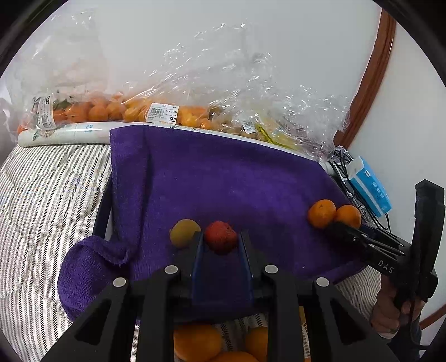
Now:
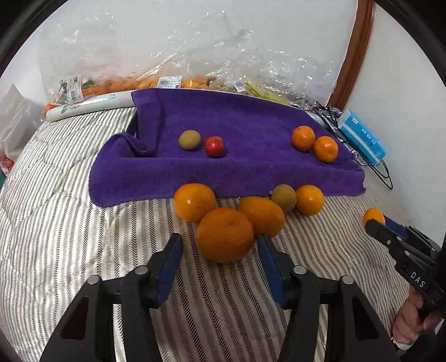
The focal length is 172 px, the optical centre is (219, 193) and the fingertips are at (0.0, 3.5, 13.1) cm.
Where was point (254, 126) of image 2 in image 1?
[264, 190]
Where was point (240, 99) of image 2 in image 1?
[250, 149]
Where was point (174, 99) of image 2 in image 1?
[166, 145]
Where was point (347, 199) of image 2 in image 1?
[356, 276]
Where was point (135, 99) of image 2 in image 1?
[112, 145]
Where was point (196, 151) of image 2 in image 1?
[192, 246]
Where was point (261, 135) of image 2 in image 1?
[273, 207]
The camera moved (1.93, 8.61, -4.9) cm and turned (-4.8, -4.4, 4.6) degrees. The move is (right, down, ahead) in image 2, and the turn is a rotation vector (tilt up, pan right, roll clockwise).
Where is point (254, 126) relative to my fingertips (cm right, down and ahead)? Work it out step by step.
Match in image 1: (264, 190)
Lens distortion: too large to triangulate
Depth: about 27.4 cm
Right of the camera: about 6.1 cm
Down from the camera: about -11.5 cm
Offset = (right, down, depth) - fingertips = (6.1, -11.5, 27.4) - (0.0, 3.5, 13.1) = (6.1, -15.0, 14.3) cm
Would the fingertips close on that exact spot? no
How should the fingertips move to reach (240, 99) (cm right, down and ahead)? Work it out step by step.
Match in image 1: (250, 149)
Lens distortion: too large to triangulate
Depth: about 28.8 cm
Right of the camera: about 4.0 cm
Down from the camera: about -17.7 cm
Offset = (right, down, depth) - fingertips = (4.0, -17.7, 28.8) - (0.0, 3.5, 13.1) = (4.0, -21.2, 15.7) cm
Would the fingertips close on that exact spot? no
